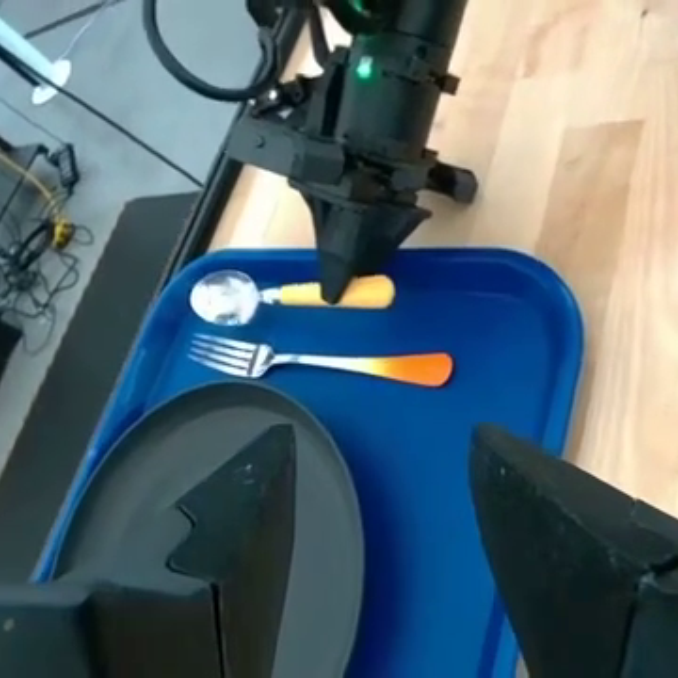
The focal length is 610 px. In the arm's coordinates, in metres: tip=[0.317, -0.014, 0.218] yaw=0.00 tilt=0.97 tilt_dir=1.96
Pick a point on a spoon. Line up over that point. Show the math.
Spoon: at (292, 296)
Going straight down, the gripper lands at: (592, 602)
Gap right in the picture ≈ -0.160 m
Gap up in the picture ≈ 0.213 m
Picture right, in the arm's axes = (cos(yaw), sin(yaw)) = (cos(0.00), sin(0.00)) = (1.000, 0.000)
Picture up, in the arm's axes = (-sin(yaw), cos(yaw)) = (0.000, 1.000)
Move = gap right * picture right + gap up * picture up = -0.160 * (1.000, 0.000) + 0.213 * (0.000, 1.000) = (-0.160, 0.213) m
New position = tip + move = (0.317, -0.014) + (-0.160, 0.213) = (0.157, 0.199) m
Length of the move = sqrt((-0.160)^2 + 0.213^2) = 0.266 m
Lined up before moving (within 0.02 m)? 0.266 >= 0.02, so no
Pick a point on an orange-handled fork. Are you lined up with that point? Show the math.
Orange-handled fork: at (319, 364)
Going straight down, the gripper lands at: (592, 602)
Gap right in the picture ≈ -0.152 m
Gap up in the picture ≈ 0.166 m
Picture right, in the arm's axes = (cos(yaw), sin(yaw)) = (cos(0.00), sin(0.00)) = (1.000, 0.000)
Picture up, in the arm's axes = (-sin(yaw), cos(yaw)) = (0.000, 1.000)
Move = gap right * picture right + gap up * picture up = -0.152 * (1.000, 0.000) + 0.166 * (0.000, 1.000) = (-0.152, 0.166) m
New position = tip + move = (0.317, -0.014) + (-0.152, 0.166) = (0.165, 0.152) m
Length of the move = sqrt((-0.152)^2 + 0.166^2) = 0.225 m
Lined up (within 0.02 m)? 0.225 >= 0.02, so no
